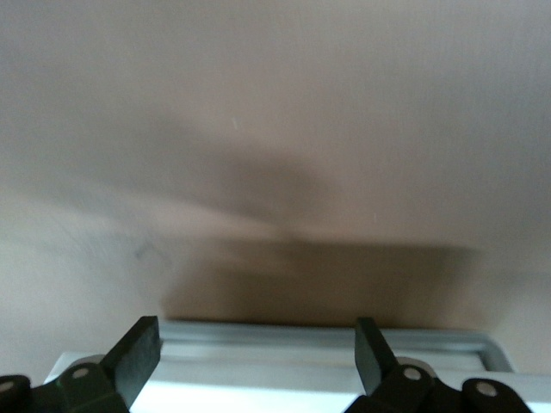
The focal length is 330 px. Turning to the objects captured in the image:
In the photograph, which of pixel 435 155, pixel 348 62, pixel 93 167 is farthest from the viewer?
pixel 93 167

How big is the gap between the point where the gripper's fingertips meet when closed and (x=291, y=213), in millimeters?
73

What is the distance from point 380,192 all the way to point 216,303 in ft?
0.509

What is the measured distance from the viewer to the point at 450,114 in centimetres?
15.6

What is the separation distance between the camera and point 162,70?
154mm

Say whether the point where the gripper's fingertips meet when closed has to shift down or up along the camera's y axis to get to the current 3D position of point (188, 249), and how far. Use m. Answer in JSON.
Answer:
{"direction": "up", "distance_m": 0.035}

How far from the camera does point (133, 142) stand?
0.587 ft

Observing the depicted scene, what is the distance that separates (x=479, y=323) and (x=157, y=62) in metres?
0.279

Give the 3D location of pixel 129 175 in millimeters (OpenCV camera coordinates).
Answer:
(-86, -20, 193)

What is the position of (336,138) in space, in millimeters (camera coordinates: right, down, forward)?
(29, -36, 169)

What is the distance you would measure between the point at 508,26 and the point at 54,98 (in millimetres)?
209

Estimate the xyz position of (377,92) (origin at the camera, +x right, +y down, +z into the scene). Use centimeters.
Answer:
(4.6, -5.4, 15.3)

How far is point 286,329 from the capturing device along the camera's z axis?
10.87 inches

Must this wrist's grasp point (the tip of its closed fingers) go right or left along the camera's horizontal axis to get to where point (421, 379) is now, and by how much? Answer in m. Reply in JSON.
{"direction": "right", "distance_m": 0.054}

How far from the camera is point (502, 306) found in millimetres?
240

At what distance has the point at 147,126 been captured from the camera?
17.3cm

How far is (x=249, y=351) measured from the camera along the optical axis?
261 mm

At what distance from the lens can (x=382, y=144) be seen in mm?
169

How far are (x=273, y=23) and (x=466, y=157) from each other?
0.115 m

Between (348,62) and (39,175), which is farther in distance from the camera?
(39,175)

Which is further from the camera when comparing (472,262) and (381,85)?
(472,262)

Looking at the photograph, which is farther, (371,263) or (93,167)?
(371,263)

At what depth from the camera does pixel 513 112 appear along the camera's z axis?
0.504 ft

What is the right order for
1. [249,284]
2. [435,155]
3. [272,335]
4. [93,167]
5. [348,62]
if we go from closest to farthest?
[348,62] → [435,155] → [93,167] → [249,284] → [272,335]

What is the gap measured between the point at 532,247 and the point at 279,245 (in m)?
0.156

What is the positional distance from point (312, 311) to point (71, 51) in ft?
0.729

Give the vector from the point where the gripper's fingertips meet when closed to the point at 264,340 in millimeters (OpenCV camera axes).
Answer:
(-1, 43, 105)
